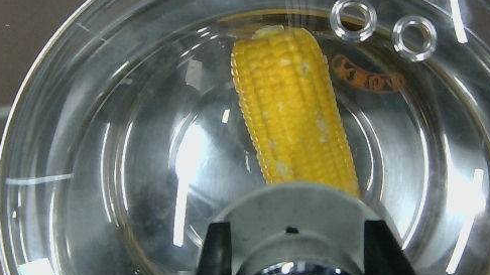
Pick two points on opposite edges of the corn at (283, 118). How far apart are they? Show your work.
Real span ≈ 4.8 cm
Opposite edges: (248, 128), (336, 105)
Span in pixels = sqrt((336 - 248)^2 + (128 - 105)^2) = 91 px
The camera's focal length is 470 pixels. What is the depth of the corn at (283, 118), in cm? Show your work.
Distance from the camera = focal length * real span / span in pixels = 470 * 4.8 / 91 = 24.8 cm
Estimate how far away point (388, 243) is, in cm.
13.8
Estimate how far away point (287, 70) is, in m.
0.231
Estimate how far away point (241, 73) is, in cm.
23.8
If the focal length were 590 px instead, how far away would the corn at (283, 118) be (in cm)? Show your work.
Distance from the camera = focal length * real span / span in pixels = 590 * 4.8 / 91 = 31.1 cm
